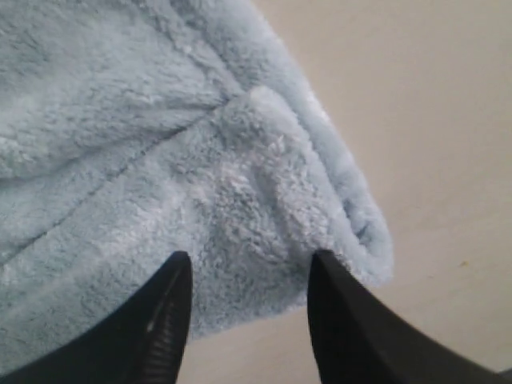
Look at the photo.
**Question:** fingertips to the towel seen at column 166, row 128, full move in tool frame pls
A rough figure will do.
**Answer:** Left: 3 centimetres, up: 4 centimetres and forward: 2 centimetres

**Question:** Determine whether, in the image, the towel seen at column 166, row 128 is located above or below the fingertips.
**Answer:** Above

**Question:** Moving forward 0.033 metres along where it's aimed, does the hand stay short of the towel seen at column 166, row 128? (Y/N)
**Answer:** N

